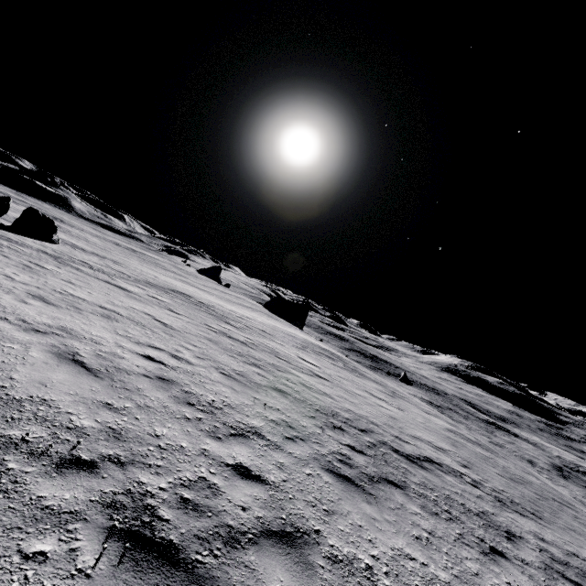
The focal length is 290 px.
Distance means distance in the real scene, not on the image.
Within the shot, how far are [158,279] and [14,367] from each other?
28.8 metres

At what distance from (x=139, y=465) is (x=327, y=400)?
27.1ft

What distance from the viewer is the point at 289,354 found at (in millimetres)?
17578

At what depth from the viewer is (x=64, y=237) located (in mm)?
36031

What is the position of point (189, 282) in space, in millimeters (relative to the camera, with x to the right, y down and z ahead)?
(-17945, -1818, 50594)

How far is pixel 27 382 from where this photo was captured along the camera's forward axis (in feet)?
14.5

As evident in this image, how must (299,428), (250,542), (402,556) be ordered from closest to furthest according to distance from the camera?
1. (250,542)
2. (402,556)
3. (299,428)

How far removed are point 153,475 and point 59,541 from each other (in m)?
1.23

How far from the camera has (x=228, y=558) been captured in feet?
10.3

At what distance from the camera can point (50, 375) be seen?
4.83 m

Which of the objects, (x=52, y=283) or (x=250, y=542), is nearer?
(x=250, y=542)

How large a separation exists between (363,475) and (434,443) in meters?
8.35

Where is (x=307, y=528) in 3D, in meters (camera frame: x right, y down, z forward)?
(0.20, 3.30, 4.11)

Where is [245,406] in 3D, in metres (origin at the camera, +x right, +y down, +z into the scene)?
(-1.15, 2.78, 7.15)

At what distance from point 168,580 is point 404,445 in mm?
9542

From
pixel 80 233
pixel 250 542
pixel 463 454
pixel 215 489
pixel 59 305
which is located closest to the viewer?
pixel 250 542

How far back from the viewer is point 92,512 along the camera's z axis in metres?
2.96

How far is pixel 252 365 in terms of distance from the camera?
11.2 m

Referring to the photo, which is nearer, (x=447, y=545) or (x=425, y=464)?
(x=447, y=545)

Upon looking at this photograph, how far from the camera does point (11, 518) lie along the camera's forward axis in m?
2.58

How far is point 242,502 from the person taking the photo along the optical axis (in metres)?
4.02

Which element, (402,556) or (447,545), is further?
(447,545)

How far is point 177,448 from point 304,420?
169 inches
